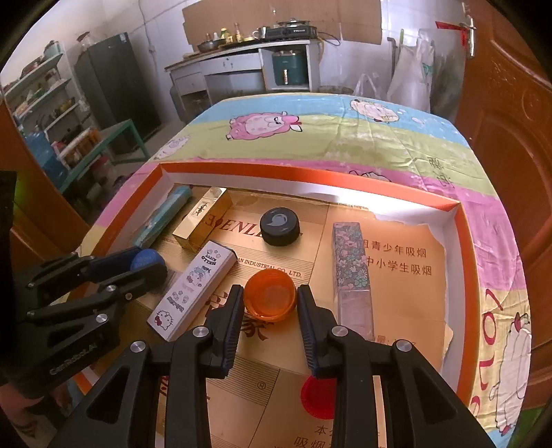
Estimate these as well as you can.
Of the red cap located at (316,396) and the floral-patterned box located at (351,272), the one nearer the lens is the red cap.
Of the spot at pixel (416,212) and the spot at pixel (358,261), the one nearer the lens is the spot at pixel (358,261).
Of the orange cap located at (270,299) and the spot at pixel (435,124), the one nearer the lens is the orange cap located at (270,299).
Of the spot at pixel (136,241) and the spot at pixel (186,132), the one nearer the lens is the spot at pixel (136,241).
Of the spot at pixel (278,297) and the spot at pixel (187,139), the one nearer the lens is the spot at pixel (278,297).
The Euclidean distance from the red cap located at (316,396) to the floral-patterned box located at (351,272) measures 7.2 centimetres.
The direct distance between the spot at pixel (136,241) and the orange cap located at (270,299) works out to 13.4 centimetres.
